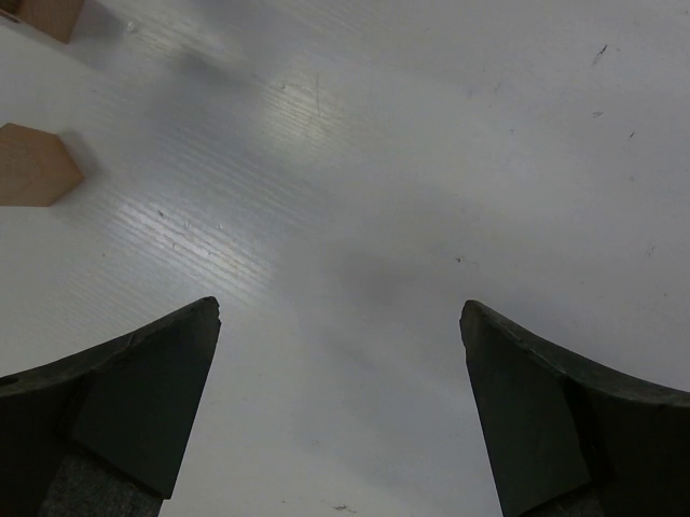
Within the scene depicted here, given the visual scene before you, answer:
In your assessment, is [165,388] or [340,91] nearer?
[165,388]

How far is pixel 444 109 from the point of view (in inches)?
8.46

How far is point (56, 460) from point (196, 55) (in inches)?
8.24

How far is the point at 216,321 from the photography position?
151 mm

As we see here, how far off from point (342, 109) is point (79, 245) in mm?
166

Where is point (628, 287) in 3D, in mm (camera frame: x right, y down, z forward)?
(141, 16, 216)

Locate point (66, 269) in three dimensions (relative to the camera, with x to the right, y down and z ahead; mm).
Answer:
(-165, 8, 240)

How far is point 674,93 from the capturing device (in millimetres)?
205

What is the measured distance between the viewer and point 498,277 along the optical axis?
221mm

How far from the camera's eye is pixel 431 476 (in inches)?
9.29

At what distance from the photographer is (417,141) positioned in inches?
8.57

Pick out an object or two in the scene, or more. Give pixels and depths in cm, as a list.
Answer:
- tan block [38,164]: 20.6 cm

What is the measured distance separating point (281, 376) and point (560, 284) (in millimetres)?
157

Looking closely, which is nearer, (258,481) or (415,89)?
(415,89)

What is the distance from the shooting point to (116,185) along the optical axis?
0.233 metres

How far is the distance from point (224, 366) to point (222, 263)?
0.059 metres

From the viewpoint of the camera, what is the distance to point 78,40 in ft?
0.742
